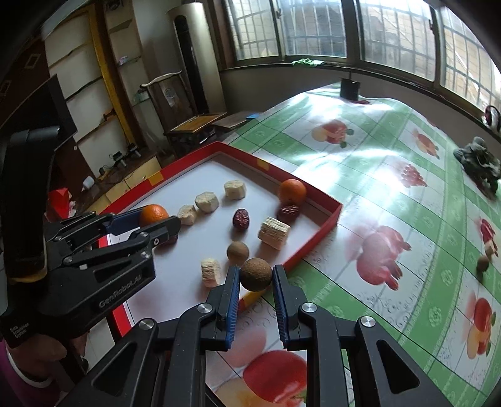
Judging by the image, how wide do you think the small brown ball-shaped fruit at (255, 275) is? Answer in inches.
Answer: It's about 0.8in across.
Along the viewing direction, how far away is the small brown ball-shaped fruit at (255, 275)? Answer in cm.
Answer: The depth is 11.2cm.
